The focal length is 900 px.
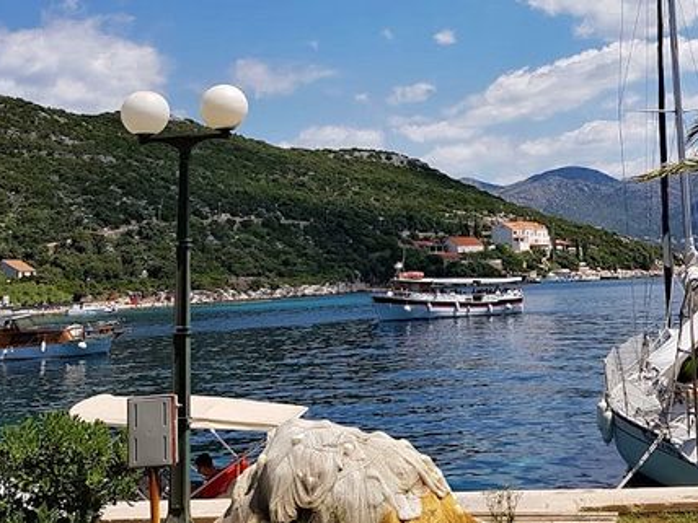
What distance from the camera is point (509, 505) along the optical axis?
676 centimetres

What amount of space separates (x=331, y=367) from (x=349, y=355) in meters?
5.76

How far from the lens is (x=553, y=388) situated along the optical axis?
31075 mm

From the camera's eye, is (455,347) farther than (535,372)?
Yes

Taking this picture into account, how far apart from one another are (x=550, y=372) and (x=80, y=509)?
3100cm

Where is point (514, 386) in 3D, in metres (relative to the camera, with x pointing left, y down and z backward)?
(-6.04, 4.59, -32.35)

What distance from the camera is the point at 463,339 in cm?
5656

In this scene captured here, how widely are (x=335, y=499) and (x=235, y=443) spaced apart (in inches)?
718

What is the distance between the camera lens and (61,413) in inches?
274

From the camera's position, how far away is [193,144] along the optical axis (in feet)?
23.9

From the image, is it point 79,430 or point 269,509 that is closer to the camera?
point 269,509

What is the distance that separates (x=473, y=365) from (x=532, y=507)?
3406cm

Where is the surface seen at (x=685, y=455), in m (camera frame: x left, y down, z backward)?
(-4.49, 2.59, -11.61)

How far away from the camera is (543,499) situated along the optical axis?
7.33 metres

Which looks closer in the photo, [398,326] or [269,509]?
[269,509]

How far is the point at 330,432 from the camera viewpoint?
5.56 meters

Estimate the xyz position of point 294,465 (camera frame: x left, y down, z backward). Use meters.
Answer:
(0.32, 1.21, -5.38)

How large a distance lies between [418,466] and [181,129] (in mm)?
3896

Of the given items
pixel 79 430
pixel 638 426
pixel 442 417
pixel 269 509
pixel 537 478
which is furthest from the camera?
pixel 442 417

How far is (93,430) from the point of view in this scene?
22.7 feet

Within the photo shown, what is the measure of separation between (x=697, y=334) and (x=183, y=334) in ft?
37.2

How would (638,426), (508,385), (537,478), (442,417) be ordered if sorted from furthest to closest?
(508,385), (442,417), (537,478), (638,426)

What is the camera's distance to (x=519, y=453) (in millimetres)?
20065
